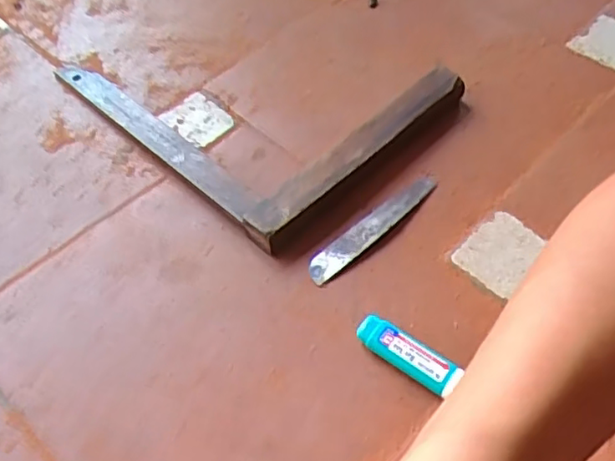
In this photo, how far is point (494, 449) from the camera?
18.9cm

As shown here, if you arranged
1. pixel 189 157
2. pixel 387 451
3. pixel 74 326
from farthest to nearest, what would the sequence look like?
pixel 189 157 → pixel 74 326 → pixel 387 451

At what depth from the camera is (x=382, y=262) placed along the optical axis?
485mm

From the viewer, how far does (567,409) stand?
208 mm

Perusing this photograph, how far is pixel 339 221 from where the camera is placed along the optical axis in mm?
501

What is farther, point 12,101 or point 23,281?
point 12,101

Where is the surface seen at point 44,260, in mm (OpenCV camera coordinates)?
(-212, 25, 499)

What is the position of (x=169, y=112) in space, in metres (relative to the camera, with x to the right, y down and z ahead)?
(-0.132, -0.113, 0.592)

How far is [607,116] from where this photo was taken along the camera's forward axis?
57.6 cm

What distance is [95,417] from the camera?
421mm

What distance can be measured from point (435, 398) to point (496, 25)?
434 millimetres

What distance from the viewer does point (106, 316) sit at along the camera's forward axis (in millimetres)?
466

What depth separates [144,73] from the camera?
0.626 meters

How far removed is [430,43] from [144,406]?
0.458 m

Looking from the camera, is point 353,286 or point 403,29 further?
point 403,29

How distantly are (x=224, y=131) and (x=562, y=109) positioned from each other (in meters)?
0.318

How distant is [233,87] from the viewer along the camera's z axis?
1.971 feet

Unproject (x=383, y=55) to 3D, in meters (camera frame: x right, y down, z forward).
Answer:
(0.080, -0.186, 0.658)

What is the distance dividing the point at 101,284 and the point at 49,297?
0.129 ft

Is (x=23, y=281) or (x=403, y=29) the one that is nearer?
(x=23, y=281)

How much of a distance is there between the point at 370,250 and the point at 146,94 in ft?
0.931

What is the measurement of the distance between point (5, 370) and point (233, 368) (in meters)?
0.163

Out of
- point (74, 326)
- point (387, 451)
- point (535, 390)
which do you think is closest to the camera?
point (535, 390)
